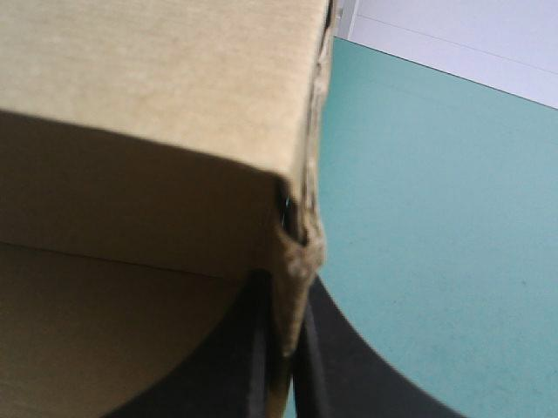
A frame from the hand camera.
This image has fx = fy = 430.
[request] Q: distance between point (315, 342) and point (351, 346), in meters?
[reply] about 0.007 meters
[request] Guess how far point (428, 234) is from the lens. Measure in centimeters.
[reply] about 28.3 centimeters
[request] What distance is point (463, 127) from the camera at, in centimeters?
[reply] about 34.9 centimeters
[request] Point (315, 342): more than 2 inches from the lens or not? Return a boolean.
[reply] true
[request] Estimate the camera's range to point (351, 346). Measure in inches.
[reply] about 3.2 inches
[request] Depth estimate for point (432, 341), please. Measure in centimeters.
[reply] about 24.0 centimeters
